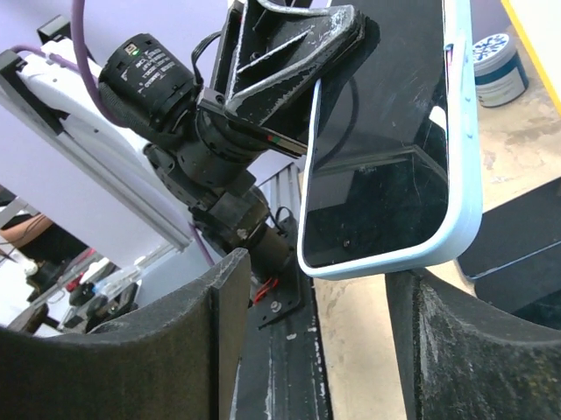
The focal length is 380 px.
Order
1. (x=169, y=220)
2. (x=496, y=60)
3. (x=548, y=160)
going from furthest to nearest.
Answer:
(x=169, y=220) → (x=496, y=60) → (x=548, y=160)

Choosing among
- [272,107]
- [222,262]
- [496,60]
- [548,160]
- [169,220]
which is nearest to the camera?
[222,262]

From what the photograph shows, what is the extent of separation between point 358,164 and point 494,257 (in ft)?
0.84

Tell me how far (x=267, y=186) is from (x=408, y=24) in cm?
66.6

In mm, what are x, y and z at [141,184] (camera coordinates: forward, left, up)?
(783, 271, 51)

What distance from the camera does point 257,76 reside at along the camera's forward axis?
20.1cm

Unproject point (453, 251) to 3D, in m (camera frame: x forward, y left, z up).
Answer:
(0.094, -0.045, -0.011)

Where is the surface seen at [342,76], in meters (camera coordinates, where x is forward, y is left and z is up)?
(0.157, -0.026, 0.055)

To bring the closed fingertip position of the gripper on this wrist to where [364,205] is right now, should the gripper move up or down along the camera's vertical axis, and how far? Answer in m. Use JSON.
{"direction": "up", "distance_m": 0.019}

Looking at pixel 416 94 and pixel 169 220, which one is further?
pixel 169 220

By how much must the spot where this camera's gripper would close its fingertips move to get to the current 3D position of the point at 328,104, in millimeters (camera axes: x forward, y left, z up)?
(10, -5, 62)

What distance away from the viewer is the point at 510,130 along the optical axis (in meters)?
0.43

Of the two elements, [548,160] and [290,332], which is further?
[290,332]

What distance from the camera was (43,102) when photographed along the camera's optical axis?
45.4 centimetres

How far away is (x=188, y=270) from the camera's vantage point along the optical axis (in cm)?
75.1

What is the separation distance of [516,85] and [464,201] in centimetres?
47.2

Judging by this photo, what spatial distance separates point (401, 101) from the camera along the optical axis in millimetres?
119

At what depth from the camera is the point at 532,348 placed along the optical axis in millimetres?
42

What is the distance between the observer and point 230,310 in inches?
4.55

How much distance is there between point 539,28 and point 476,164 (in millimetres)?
352

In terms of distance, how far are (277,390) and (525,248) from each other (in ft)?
0.91

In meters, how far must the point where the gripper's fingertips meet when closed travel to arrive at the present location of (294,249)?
0.40

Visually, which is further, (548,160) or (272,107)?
(548,160)

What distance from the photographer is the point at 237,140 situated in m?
0.26

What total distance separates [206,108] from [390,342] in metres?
0.26

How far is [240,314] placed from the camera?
0.13 metres

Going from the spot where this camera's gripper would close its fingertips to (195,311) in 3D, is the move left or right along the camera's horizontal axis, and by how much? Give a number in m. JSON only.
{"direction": "left", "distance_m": 0.034}
